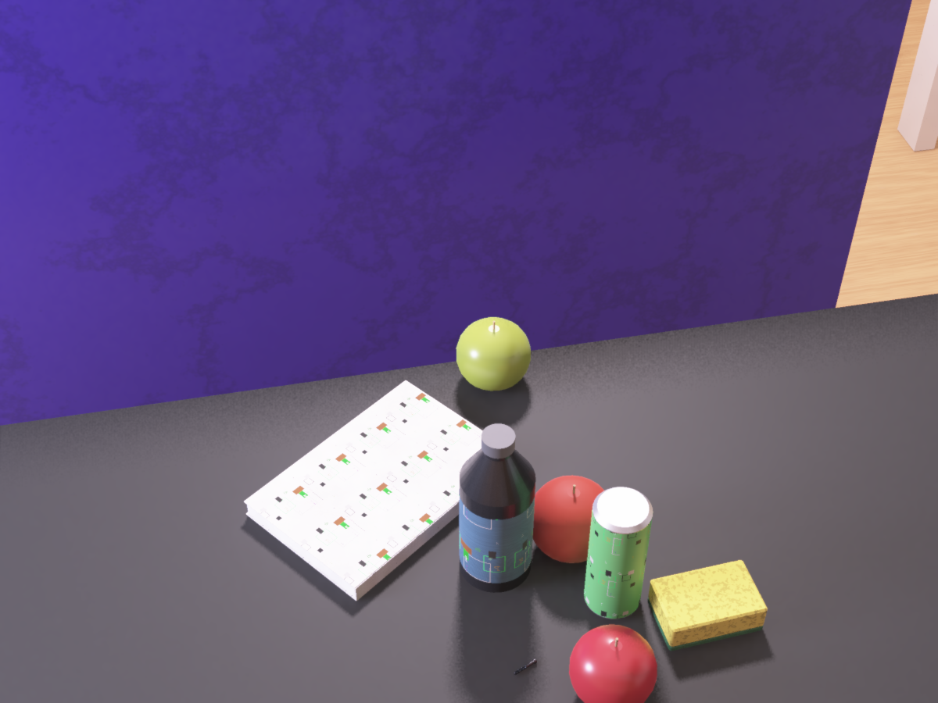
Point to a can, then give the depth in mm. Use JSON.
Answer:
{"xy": [617, 552], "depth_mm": 1208}

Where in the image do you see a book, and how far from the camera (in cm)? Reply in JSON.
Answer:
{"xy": [371, 489], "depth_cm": 136.9}

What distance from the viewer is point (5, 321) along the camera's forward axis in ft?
5.66

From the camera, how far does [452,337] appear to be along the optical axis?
74.92 inches

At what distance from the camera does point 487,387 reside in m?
1.47

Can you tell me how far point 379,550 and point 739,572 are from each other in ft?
1.12

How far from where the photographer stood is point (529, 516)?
49.23 inches

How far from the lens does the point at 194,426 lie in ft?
4.79

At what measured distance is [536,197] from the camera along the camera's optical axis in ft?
5.79

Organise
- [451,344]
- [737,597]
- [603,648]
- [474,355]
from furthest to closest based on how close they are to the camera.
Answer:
[451,344] > [474,355] > [737,597] > [603,648]

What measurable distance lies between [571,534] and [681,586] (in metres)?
0.11

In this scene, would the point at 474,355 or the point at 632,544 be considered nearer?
the point at 632,544

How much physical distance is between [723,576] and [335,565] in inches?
14.32

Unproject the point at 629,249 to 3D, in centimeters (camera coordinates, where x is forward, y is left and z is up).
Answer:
(185.8, -21.7, 13.8)

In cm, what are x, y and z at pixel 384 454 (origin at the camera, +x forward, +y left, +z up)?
(140.3, 8.6, -10.6)

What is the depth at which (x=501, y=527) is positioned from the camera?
1.24m

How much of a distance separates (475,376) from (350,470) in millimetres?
174

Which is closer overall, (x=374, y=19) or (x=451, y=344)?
(x=374, y=19)

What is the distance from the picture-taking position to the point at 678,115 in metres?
1.72
